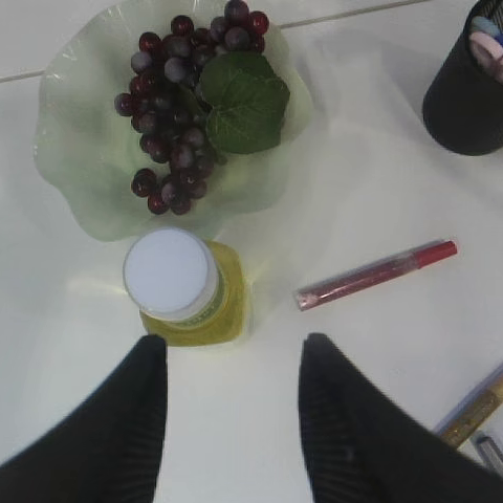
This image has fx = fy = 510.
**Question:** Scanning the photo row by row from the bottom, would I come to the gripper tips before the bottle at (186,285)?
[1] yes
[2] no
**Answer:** [1] yes

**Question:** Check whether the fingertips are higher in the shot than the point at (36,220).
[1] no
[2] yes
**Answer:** [1] no

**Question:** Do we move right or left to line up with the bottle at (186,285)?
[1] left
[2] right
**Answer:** [1] left

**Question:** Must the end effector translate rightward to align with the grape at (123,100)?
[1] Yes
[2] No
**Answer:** [2] No

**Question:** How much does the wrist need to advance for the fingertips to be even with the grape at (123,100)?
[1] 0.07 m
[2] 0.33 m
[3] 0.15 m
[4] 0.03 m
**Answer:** [2] 0.33 m

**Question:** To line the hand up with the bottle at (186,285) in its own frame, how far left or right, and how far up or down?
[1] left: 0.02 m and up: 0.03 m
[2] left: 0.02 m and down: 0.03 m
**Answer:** [2] left: 0.02 m and down: 0.03 m

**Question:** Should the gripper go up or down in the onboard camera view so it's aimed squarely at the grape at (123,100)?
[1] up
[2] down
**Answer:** [1] up

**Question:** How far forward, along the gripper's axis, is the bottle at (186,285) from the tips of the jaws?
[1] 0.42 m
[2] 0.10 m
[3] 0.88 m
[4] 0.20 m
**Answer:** [2] 0.10 m

